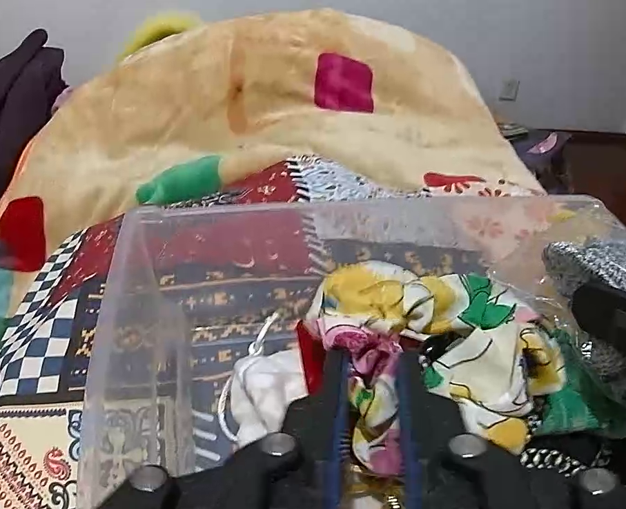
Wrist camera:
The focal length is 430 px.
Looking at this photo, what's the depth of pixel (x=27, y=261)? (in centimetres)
41.4

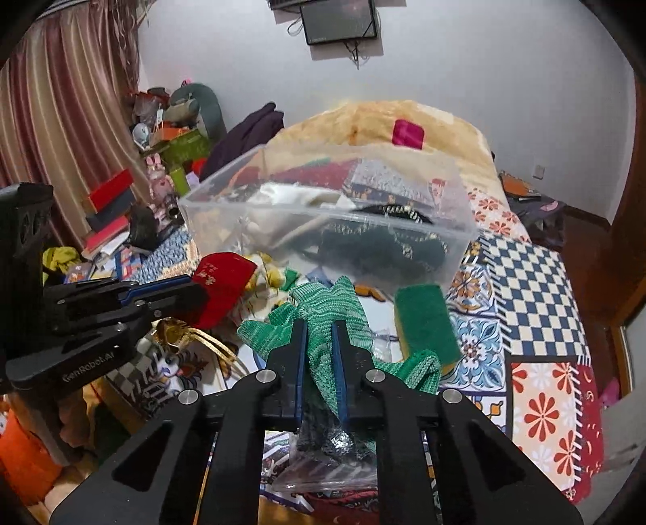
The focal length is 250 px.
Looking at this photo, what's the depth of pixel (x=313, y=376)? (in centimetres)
10.9

